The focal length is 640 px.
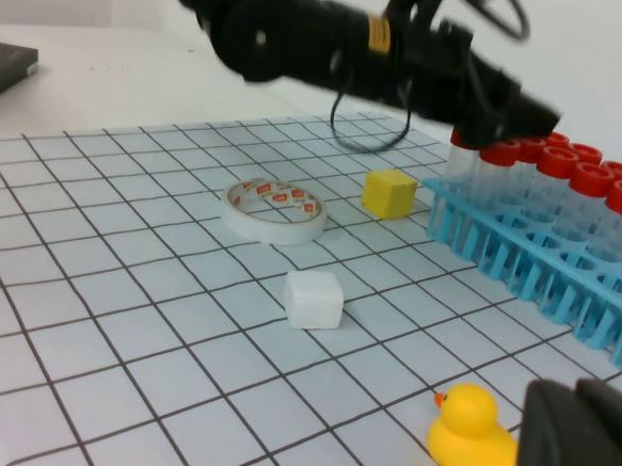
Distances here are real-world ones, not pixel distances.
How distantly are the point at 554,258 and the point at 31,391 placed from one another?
13.50 inches

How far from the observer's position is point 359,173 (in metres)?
0.698

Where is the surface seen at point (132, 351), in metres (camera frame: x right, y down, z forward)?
(-0.105, 0.070, 0.381)

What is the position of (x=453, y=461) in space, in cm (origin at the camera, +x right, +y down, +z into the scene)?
(7.1, 11.3, 31.9)

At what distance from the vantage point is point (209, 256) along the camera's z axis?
0.494m

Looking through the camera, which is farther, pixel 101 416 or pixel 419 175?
pixel 419 175

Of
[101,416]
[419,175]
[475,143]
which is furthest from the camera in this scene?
[419,175]

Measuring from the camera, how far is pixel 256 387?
369 mm

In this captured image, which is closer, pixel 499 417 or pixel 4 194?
pixel 499 417

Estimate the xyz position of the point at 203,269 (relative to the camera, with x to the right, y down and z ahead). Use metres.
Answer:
(-0.080, 0.027, 0.476)

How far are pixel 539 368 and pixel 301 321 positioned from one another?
158 mm

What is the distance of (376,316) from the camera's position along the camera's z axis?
455mm

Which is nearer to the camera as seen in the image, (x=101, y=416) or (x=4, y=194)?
(x=101, y=416)

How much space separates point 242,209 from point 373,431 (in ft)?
0.921

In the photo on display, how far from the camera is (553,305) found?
1.585ft

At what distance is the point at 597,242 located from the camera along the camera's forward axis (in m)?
0.453

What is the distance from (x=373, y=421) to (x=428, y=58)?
24.8 centimetres

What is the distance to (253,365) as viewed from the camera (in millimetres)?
387

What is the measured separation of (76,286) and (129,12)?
44.34 inches

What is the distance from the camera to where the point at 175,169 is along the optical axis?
631 mm

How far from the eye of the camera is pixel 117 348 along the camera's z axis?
38.1 centimetres

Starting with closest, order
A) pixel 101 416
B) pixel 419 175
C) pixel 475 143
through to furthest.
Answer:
pixel 101 416, pixel 475 143, pixel 419 175

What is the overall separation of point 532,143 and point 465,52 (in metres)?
0.098
